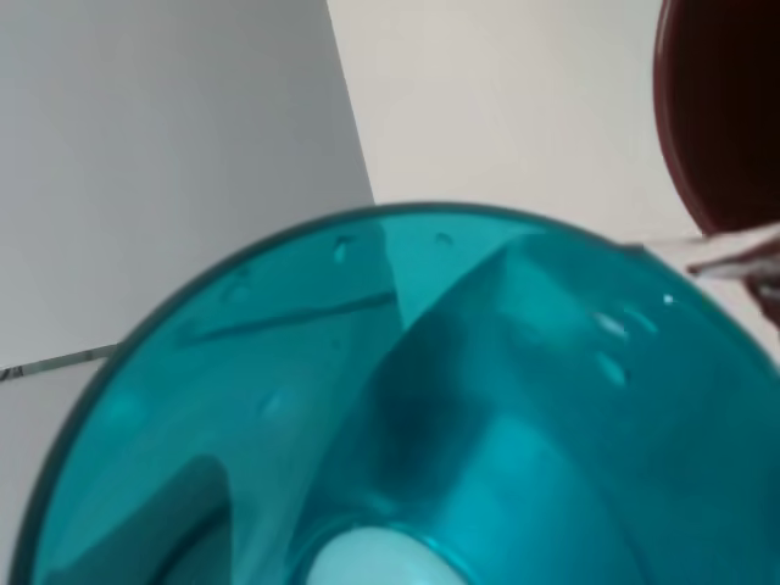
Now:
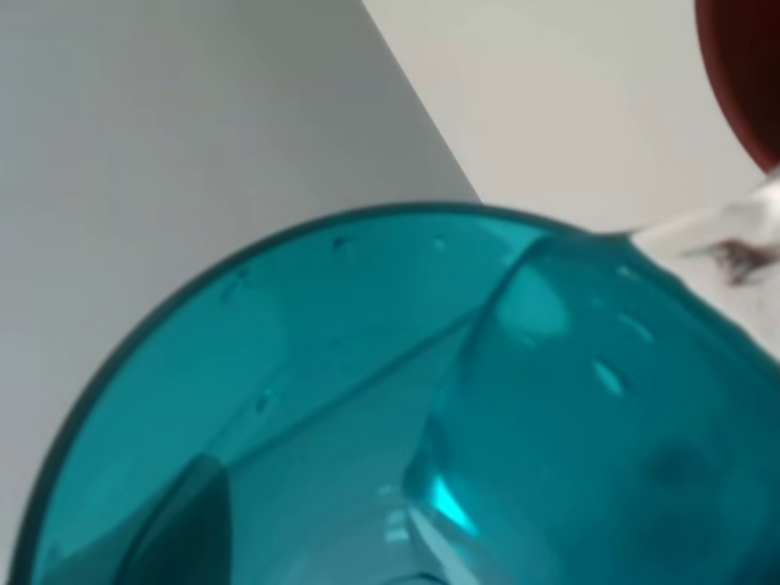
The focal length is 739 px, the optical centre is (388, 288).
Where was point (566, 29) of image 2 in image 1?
[507, 28]
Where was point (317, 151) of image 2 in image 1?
[215, 79]
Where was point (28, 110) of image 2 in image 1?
out of view
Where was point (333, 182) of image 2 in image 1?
[222, 116]
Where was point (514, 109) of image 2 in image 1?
[432, 94]
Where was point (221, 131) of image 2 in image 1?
[119, 18]
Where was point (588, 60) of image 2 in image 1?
[518, 64]
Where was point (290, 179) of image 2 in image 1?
[178, 96]
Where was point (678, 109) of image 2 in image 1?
[587, 135]
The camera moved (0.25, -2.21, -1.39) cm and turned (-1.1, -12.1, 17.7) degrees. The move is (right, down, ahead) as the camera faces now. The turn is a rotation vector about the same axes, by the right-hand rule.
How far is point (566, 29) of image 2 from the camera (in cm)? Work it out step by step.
Same point in image 1: (507, 28)
Lens distortion: small
With the camera's turn undone = (507, 28) rotated by (1.1, 12.1, -17.7) degrees = (580, -50)
Shift in y = -50 − 29 = -79 px
Pixels from centre = -50 − 288 = -338 px
Depth = (focal length × move down − pixels from centre × move ahead) ÷ shift = (739 × (-2.21) − (-338) × (-1.39)) ÷ (-79) = (-1633.19 − 469.82) ÷ (-79) = -2103.01 ÷ (-79) = 26.6 cm
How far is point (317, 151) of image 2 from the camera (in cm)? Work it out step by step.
Same point in image 1: (215, 79)
Lens distortion: small
With the camera's turn undone = (215, 79) rotated by (1.1, 12.1, -17.7) degrees = (316, 109)
Shift in y = 109 − 151 = -42 px
Pixels from centre = 109 − 288 = -179 px
Depth = (focal length × move down − pixels from centre × move ahead) ÷ shift = (739 × (-2.21) − (-179) × (-1.39)) ÷ (-42) = (-1633.19 − 248.81) ÷ (-42) = -1882 ÷ (-42) = 44.8 cm
